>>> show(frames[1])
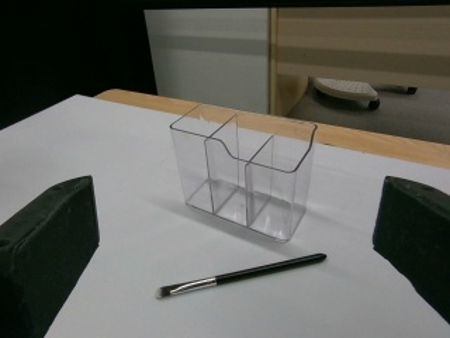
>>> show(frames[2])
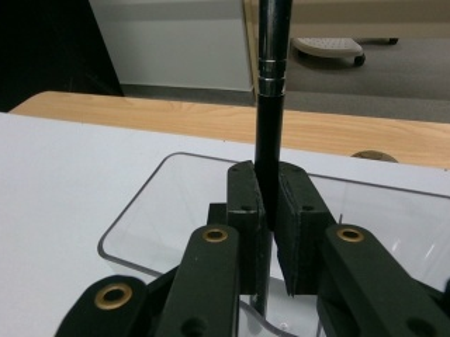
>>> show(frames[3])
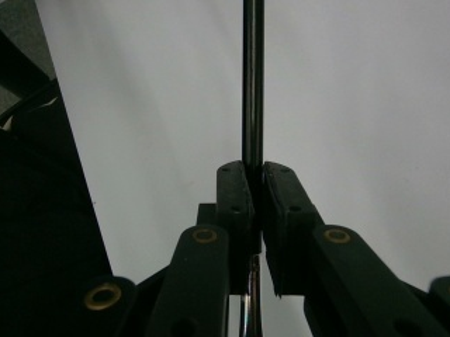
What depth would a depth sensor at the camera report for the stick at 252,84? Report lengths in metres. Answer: Approximately 0.086 m
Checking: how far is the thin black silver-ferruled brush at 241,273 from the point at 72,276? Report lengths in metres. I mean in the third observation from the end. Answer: Approximately 0.209 m
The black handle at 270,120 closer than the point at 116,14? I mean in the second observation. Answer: Yep
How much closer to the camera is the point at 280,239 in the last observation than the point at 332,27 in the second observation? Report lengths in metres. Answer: 1.103 m
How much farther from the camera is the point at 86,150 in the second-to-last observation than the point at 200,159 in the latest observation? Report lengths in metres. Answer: 0.144 m
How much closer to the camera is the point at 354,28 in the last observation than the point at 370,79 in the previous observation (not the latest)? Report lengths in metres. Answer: 1.313 m
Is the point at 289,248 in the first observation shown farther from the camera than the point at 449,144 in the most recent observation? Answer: Yep
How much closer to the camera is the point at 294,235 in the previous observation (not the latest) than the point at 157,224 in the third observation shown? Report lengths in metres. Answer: 0.128 m
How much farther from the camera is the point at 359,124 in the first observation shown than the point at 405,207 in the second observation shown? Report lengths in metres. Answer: 1.573 m
